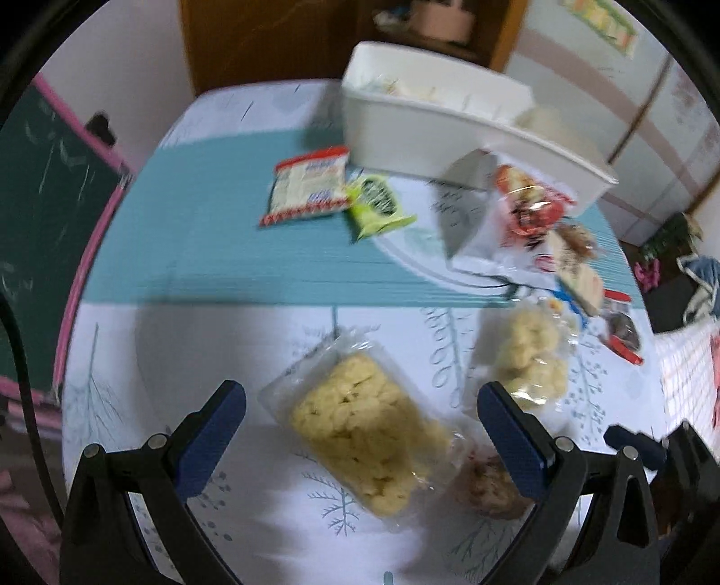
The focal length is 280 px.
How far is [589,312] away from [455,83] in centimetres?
37.8

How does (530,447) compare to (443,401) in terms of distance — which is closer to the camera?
(530,447)

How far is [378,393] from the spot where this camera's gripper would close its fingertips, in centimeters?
1.6

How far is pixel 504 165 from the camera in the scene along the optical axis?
6.89 inches

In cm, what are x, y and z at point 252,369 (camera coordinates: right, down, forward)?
(-6.6, 4.0, 16.3)

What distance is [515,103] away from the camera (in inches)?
12.42

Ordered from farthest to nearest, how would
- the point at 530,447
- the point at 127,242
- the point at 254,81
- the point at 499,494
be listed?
the point at 254,81 > the point at 127,242 > the point at 499,494 > the point at 530,447

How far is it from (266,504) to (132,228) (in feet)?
0.885

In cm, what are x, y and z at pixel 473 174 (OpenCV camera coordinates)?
(11.3, -12.8, 23.2)

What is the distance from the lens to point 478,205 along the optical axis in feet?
0.802

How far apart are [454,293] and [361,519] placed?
16.8 cm

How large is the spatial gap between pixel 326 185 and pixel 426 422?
17.9 centimetres

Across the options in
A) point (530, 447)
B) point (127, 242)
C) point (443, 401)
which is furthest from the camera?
point (127, 242)

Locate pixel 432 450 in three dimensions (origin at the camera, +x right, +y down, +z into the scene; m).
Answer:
(0.039, 0.076, 0.128)

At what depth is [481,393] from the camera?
104 millimetres

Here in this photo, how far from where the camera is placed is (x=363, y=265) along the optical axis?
0.202m

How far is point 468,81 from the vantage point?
30.1 centimetres

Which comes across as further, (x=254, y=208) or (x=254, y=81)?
(x=254, y=81)

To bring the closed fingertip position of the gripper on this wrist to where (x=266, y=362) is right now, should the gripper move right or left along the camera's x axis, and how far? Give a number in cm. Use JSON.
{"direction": "left", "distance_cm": 5.7}

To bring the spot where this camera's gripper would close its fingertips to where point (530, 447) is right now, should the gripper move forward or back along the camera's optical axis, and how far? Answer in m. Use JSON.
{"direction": "back", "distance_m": 0.066}

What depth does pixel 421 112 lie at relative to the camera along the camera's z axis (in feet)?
0.579

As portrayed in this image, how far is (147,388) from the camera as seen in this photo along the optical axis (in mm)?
147

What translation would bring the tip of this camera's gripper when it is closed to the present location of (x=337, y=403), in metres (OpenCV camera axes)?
(-0.010, 0.015, 0.004)

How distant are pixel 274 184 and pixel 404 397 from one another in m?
0.212

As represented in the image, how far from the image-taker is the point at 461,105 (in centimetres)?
34.4

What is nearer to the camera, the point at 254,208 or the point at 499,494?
the point at 499,494

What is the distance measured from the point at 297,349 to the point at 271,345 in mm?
18
